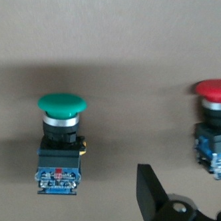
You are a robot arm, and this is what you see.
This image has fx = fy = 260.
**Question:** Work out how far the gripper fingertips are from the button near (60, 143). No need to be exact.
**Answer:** 0.04 m

